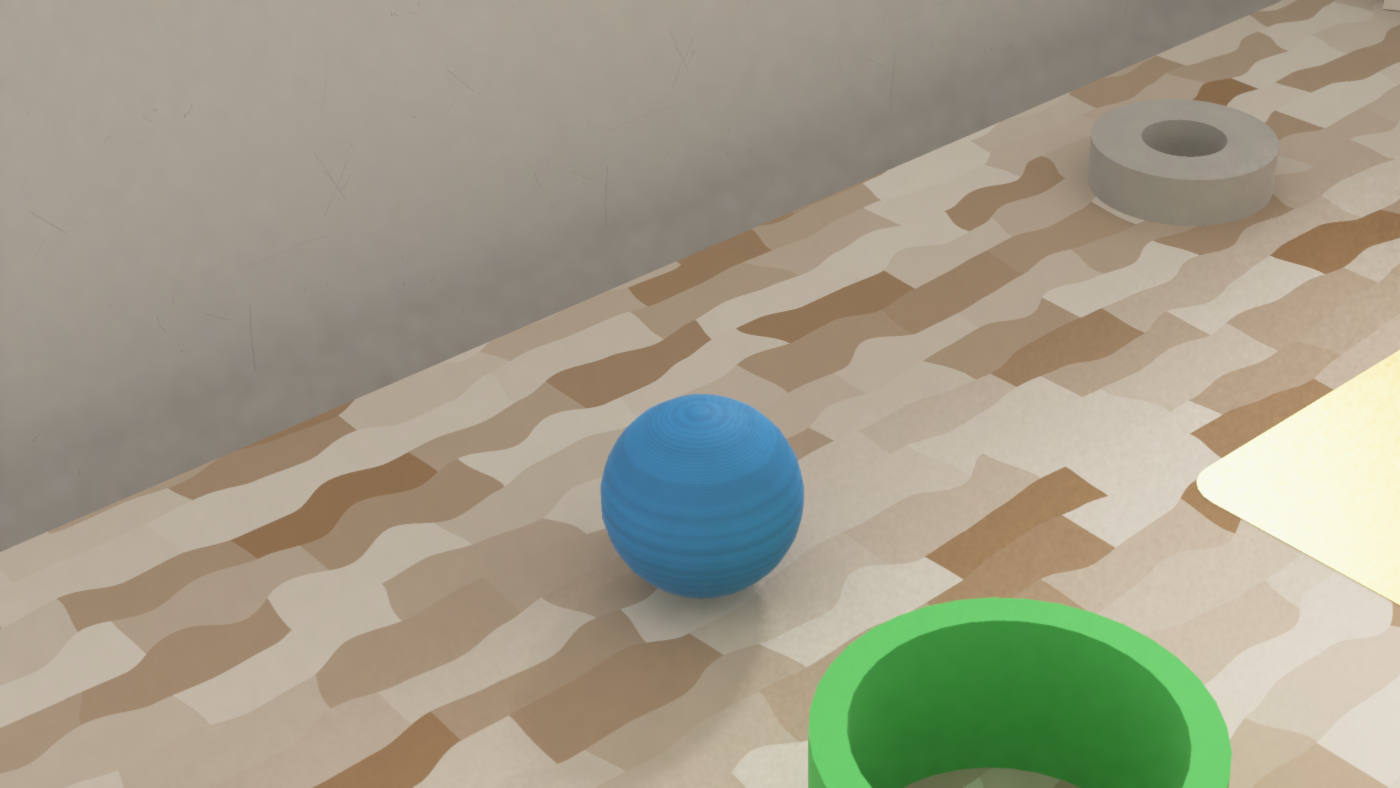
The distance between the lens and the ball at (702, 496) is 21 inches.
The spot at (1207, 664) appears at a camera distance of 21 inches.
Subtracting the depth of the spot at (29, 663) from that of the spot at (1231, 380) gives 4 inches.
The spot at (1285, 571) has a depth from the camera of 22 inches.
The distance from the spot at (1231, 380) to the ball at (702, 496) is 8 inches.
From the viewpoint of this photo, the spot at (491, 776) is 20 inches away.
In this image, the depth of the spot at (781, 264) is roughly 28 inches.
